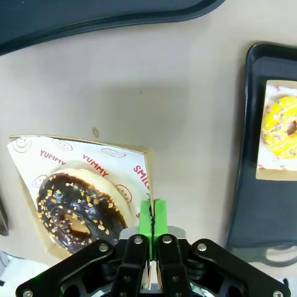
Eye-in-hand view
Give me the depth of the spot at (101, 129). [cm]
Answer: 35.2 cm
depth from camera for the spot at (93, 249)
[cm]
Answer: 9.8 cm
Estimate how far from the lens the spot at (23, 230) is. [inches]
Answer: 18.2 in
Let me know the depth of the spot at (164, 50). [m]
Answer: 0.301 m
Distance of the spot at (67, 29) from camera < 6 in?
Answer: no
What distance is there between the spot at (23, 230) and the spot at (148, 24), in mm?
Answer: 512 mm
